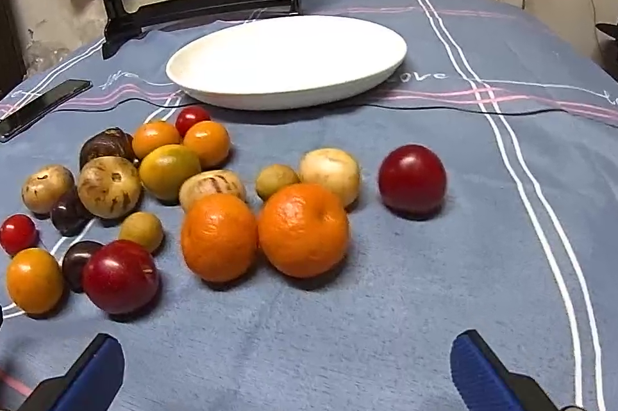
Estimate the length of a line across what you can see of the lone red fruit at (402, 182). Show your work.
Real size ≈ 4.0 cm
Opposite edges: (377, 182), (447, 182)
Size in the image = 447 - 377 = 70 px
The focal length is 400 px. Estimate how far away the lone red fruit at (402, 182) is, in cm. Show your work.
Depth = focal length × real size / size in the image = 400 × 4.0 / 70 = 22.9 cm
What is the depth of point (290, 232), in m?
0.179
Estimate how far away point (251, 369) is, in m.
0.160
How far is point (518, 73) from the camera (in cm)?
35.0
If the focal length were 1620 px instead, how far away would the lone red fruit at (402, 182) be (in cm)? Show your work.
Depth = focal length × real size / size in the image = 1620 × 4.0 / 70 = 92.6 cm
